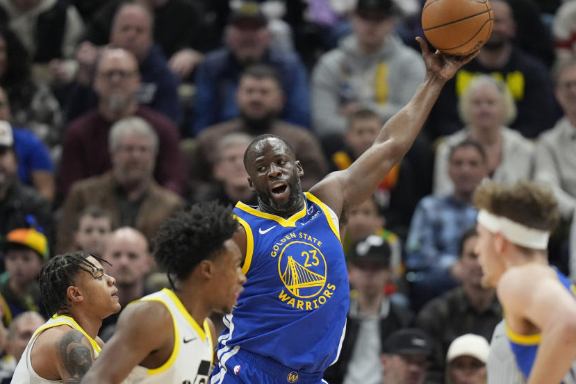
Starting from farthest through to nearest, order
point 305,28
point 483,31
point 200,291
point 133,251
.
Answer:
point 305,28
point 133,251
point 483,31
point 200,291

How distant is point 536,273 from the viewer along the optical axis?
9.71m

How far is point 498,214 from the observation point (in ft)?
33.8

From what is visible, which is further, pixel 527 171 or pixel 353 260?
pixel 527 171

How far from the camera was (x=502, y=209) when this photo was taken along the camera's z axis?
10256 millimetres

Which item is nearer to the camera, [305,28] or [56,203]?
[56,203]

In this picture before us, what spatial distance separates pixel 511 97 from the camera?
22.8 m

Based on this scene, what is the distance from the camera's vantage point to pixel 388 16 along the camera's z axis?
896 inches

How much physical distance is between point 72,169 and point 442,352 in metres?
5.16

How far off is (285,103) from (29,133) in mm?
3178

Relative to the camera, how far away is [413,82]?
2287 centimetres

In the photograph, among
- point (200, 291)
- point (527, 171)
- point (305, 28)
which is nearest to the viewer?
point (200, 291)

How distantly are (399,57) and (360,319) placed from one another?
568 centimetres

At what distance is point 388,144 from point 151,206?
6.92m

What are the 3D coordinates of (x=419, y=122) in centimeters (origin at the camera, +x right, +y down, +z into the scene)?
(82, -43, 1305)

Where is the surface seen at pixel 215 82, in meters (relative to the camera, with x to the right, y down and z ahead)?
(-0.80, -1.20, 22.94)

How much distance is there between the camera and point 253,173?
466 inches

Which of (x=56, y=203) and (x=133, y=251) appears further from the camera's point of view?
(x=56, y=203)

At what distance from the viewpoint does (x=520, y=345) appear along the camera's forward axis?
32.5 ft

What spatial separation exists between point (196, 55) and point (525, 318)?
15.1 m

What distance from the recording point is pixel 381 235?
19.7 metres

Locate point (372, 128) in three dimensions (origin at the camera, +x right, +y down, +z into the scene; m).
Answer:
(0.86, -0.64, 21.07)

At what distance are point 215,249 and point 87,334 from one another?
1.44 m
